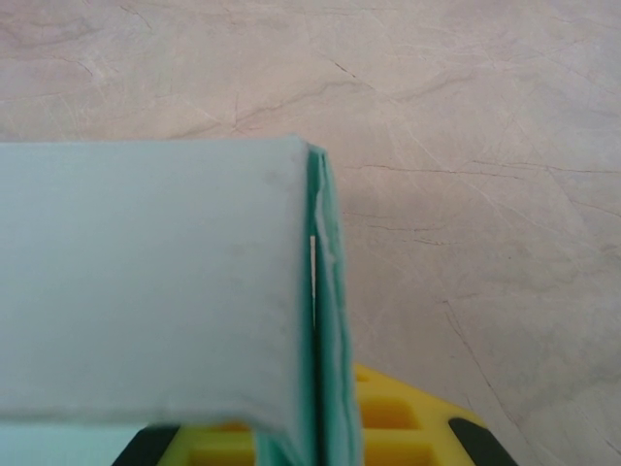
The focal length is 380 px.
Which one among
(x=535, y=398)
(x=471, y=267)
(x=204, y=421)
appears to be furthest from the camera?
(x=471, y=267)

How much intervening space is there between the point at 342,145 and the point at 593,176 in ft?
0.35

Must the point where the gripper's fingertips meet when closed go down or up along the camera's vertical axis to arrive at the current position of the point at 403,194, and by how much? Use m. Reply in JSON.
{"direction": "up", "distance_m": 0.052}

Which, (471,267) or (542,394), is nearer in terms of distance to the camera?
(542,394)

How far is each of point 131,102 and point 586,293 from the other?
243mm

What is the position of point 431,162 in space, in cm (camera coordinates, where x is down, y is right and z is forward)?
(-3.2, 5.6, 16.9)

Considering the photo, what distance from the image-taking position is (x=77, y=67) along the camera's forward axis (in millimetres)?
253

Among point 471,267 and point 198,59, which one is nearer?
point 471,267

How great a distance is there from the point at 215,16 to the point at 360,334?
238 mm

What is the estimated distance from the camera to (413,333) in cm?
13.2

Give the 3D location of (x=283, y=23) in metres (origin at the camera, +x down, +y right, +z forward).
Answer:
(-0.135, -0.014, 0.243)

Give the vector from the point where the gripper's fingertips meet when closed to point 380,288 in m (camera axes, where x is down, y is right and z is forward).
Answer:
(-0.015, 0.026, 0.050)

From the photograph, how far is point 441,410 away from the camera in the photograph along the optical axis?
0.212 ft

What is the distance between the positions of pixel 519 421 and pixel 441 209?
3.13 inches

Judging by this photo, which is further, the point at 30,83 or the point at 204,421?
the point at 30,83

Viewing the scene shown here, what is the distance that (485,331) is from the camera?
0.13 metres

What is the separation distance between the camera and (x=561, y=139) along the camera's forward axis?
165 mm

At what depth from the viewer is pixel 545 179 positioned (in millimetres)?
156

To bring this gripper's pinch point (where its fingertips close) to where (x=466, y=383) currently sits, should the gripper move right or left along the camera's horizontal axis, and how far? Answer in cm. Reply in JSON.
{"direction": "right", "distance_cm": 5.0}

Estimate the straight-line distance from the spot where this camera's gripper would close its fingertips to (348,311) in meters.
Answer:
0.05

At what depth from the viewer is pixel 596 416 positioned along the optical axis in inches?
4.41

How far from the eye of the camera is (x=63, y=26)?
0.936 feet

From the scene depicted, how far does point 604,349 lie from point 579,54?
5.94 inches

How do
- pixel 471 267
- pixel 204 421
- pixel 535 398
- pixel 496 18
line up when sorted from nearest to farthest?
pixel 204 421 → pixel 535 398 → pixel 471 267 → pixel 496 18

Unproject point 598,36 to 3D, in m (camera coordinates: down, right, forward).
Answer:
(-0.102, 0.150, 0.195)

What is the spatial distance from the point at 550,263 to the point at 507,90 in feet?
0.31

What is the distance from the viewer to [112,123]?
0.22 metres
